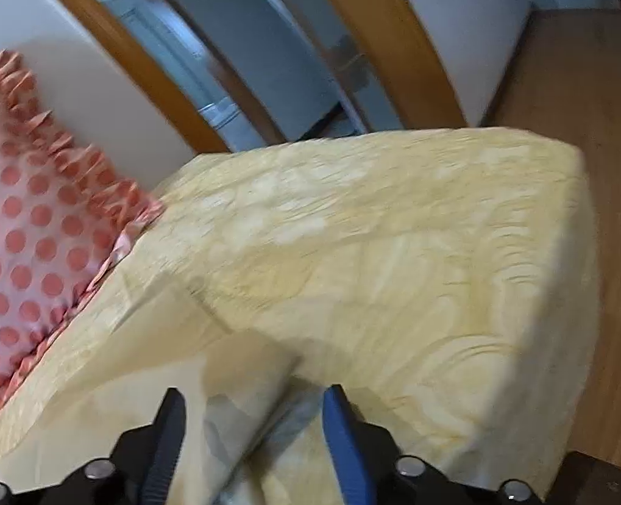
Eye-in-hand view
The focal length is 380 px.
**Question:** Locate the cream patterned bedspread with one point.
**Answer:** [408, 250]

